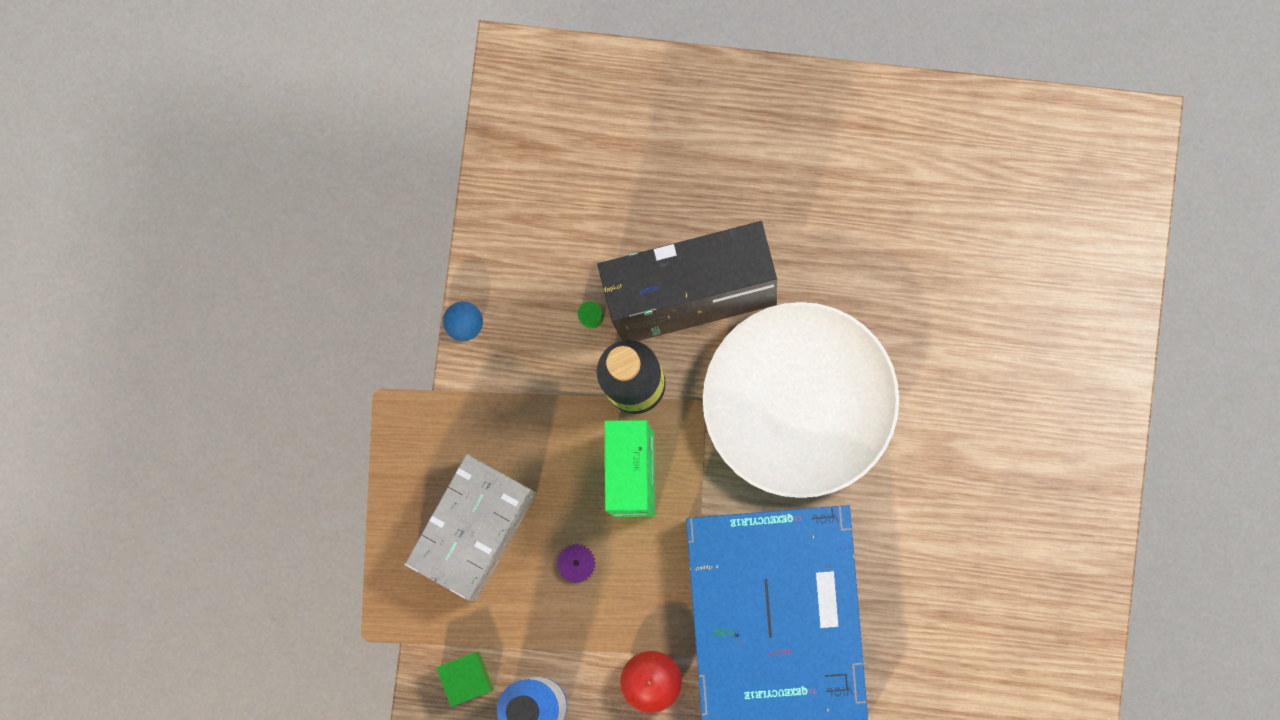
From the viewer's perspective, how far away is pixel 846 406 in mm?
2726

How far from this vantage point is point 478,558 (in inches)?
104.58

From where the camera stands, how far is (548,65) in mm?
2777

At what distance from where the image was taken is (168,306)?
3.72 metres

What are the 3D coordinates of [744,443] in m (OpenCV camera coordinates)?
(0.103, 0.082, 2.716)

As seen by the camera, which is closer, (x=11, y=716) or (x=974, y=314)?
(x=974, y=314)

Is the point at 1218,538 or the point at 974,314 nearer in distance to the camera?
the point at 974,314

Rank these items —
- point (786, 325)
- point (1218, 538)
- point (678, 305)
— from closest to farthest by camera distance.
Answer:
point (678, 305) → point (786, 325) → point (1218, 538)

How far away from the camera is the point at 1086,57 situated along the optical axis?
3.69 m

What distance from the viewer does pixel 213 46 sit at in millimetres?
3749

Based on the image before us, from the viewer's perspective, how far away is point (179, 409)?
370.5 cm

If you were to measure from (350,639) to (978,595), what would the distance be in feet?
3.95

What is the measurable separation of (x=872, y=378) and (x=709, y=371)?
0.16m

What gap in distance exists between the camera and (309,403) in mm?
3698

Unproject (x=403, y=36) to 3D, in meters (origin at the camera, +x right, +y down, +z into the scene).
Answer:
(-0.320, -0.438, 3.738)

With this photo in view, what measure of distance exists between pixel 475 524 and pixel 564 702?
0.20m

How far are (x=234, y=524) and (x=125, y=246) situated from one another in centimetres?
40.5
